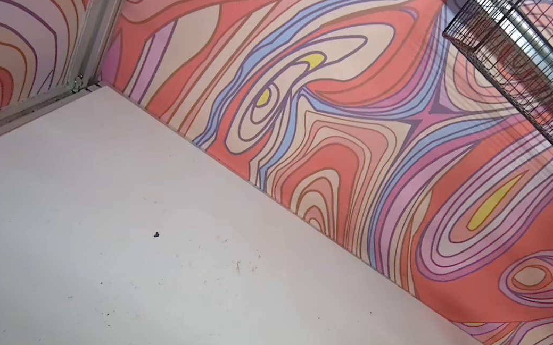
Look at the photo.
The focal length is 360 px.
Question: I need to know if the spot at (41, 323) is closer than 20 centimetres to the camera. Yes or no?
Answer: no

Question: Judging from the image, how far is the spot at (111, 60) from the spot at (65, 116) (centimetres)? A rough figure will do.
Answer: I'd say 18 centimetres.

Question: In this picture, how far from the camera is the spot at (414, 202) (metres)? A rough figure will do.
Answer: Its depth is about 0.70 metres.

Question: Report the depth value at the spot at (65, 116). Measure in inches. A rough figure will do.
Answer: The spot at (65, 116) sits about 21 inches away.

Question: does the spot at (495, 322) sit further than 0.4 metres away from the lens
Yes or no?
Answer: yes

